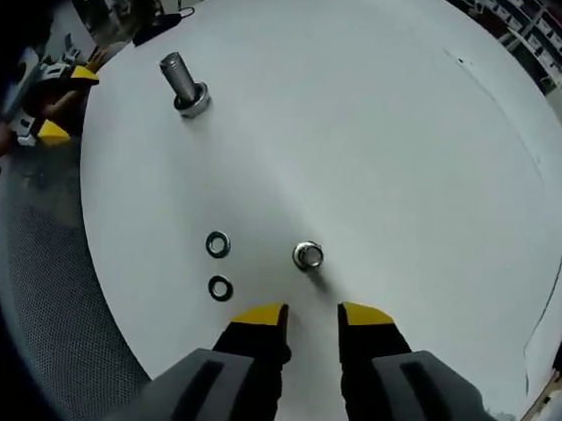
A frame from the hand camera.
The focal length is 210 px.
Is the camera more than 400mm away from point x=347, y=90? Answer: No
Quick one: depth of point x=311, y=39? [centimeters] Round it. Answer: 20cm
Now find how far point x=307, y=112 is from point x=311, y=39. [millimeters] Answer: 132mm
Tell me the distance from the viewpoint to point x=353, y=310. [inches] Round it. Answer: 4in
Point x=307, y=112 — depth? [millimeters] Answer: 169mm
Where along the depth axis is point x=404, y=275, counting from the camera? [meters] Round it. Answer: 0.13m
